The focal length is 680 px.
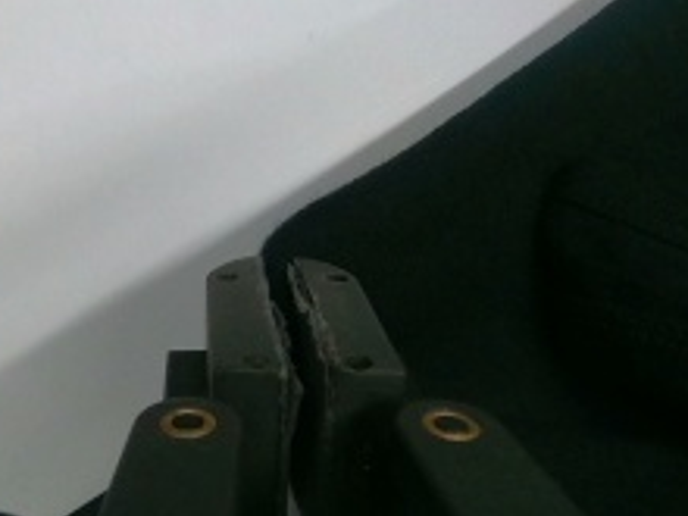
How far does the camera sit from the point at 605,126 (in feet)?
0.755

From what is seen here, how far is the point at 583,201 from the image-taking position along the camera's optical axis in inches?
8.25

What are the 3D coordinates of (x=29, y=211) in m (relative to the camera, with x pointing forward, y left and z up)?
(0.177, 0.087, 0.013)

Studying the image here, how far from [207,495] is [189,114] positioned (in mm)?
163

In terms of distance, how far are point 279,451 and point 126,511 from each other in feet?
0.089

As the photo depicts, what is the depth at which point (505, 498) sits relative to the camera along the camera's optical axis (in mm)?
65

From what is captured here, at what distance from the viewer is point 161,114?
203 millimetres

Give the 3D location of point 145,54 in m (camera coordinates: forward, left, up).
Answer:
(0.212, 0.064, 0.065)

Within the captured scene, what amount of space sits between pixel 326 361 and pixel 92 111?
147mm

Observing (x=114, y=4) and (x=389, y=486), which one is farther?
(x=114, y=4)

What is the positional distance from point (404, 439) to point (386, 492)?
1.0cm

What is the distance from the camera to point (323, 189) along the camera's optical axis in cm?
20.6

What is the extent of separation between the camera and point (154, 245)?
18.3 cm

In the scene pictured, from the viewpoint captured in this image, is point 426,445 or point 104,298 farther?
point 104,298

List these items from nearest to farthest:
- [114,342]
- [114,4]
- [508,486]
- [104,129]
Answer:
[508,486], [114,342], [104,129], [114,4]

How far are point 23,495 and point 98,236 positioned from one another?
7.0 centimetres

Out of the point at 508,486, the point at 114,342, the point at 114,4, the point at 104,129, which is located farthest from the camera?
the point at 114,4

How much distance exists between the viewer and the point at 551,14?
0.266m

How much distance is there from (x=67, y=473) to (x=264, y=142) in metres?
0.111

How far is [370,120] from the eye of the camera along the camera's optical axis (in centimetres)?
22.3

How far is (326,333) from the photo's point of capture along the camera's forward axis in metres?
0.090

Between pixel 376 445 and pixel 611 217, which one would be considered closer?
pixel 376 445

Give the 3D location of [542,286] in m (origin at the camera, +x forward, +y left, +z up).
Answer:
(0.201, -0.053, -0.008)
